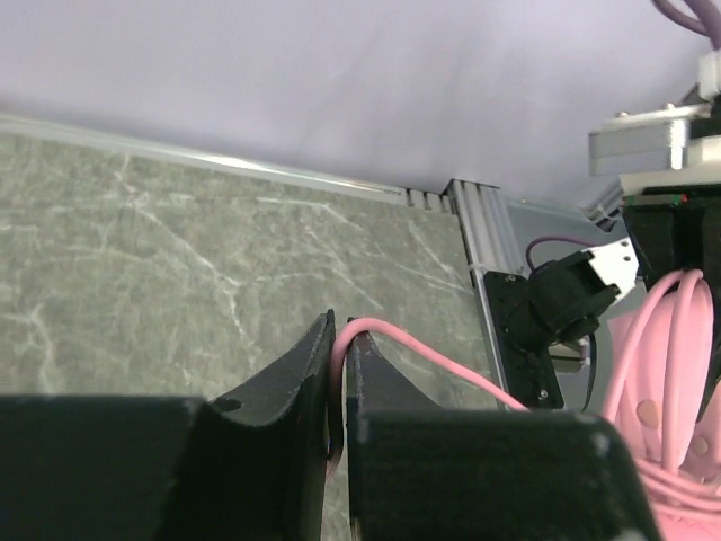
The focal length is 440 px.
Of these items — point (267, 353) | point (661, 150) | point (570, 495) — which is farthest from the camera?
point (267, 353)

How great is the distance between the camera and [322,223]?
61.3 centimetres

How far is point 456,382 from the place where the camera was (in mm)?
531

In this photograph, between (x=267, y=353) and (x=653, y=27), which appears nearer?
(x=267, y=353)

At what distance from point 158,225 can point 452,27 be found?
0.437m

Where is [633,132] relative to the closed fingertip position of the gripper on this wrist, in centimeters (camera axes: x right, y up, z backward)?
(13.5, 8.4, -5.5)

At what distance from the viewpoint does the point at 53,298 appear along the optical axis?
449mm

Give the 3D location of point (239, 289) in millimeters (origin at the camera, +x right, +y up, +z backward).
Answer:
(-140, -18, -518)

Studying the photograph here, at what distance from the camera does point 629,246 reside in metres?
0.478

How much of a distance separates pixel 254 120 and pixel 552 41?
1.367 feet

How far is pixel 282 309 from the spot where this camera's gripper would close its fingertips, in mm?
380

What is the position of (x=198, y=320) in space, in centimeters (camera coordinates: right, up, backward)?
(-17.5, -5.2, -48.1)

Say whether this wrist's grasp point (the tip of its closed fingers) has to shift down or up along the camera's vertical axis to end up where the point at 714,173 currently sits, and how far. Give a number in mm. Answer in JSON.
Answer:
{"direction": "up", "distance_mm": 68}

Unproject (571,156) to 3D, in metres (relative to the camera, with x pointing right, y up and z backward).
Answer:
(0.350, 0.193, -0.721)

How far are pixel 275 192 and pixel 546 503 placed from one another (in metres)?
0.621

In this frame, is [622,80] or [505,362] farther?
[622,80]

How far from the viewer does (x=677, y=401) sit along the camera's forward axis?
179mm

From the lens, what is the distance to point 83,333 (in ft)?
1.437

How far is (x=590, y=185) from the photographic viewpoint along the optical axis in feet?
2.550

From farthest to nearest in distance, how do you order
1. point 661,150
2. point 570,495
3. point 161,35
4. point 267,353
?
point 161,35 > point 267,353 > point 661,150 > point 570,495

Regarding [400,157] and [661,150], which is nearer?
[661,150]

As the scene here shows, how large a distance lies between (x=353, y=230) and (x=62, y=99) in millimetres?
436

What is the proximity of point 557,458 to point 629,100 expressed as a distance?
768 mm

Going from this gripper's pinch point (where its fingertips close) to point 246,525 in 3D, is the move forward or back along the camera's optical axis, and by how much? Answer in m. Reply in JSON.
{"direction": "back", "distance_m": 0.103}

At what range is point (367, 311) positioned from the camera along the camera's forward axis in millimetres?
551

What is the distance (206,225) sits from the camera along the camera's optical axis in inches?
21.86

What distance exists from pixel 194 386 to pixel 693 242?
1.384ft
